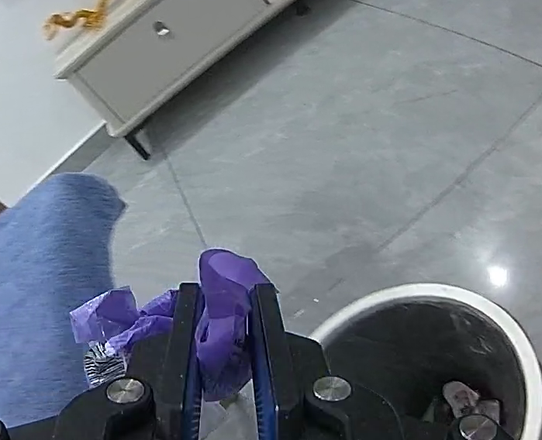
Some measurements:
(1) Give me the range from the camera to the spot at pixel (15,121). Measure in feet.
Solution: 5.1 feet
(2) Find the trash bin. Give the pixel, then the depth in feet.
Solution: (527,355), 1.1 feet
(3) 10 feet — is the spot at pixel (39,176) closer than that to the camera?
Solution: yes
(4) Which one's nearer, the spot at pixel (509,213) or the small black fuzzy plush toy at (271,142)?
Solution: I don't see any small black fuzzy plush toy in this image.
